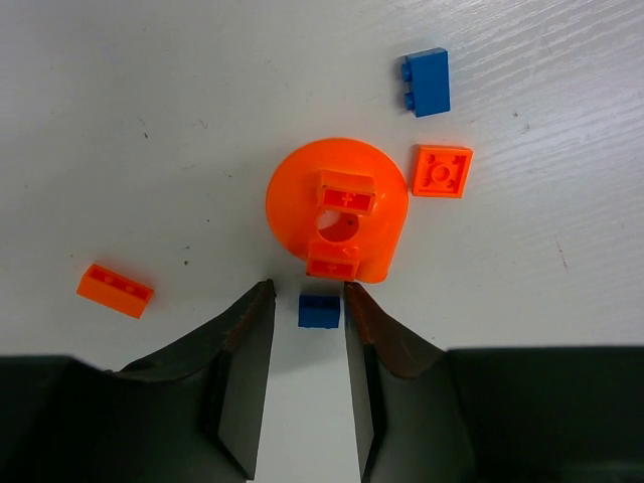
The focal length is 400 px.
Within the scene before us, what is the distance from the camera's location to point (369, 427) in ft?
0.256

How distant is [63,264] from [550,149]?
0.562 ft

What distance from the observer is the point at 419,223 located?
0.136m

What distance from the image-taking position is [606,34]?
105mm

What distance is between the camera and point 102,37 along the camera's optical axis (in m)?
0.104

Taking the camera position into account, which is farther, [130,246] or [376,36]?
[130,246]

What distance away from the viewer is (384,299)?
0.503 feet

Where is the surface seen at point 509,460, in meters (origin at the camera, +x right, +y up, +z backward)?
(0.014, -0.016, -0.029)

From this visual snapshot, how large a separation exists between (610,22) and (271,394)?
181 mm

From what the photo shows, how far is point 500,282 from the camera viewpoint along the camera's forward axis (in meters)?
0.150

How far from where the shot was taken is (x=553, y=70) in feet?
0.360

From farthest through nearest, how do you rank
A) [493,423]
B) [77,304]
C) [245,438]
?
[77,304]
[245,438]
[493,423]

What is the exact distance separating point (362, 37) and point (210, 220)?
74 millimetres

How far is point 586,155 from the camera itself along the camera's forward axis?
12.3 centimetres

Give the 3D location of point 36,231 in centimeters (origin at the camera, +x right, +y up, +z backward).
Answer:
(-10.0, 0.3, -13.5)

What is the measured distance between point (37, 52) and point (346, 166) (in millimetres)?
90

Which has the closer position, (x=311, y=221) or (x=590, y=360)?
(x=590, y=360)

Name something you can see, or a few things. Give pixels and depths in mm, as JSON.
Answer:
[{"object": "orange square plate", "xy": [442, 170], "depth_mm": 123}, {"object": "orange brick", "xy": [115, 290], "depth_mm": 142}, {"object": "small blue lego", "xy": [319, 311], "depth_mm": 146}]
